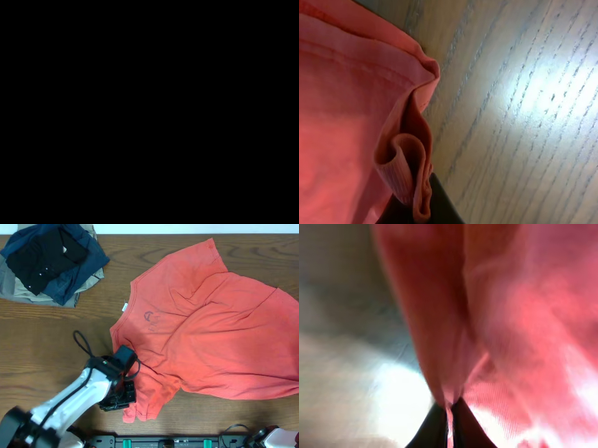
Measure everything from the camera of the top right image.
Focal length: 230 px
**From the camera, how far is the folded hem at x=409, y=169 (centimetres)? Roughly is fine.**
8 cm from the camera.

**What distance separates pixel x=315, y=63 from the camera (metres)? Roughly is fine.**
Somewhere near 0.11 m.

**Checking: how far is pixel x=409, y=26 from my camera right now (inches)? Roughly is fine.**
I'd say 4 in.

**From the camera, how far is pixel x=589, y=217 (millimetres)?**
Pixel x=589, y=217 sits about 163 mm away.

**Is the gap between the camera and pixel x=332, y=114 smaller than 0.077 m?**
No

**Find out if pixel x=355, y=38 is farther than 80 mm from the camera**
Yes

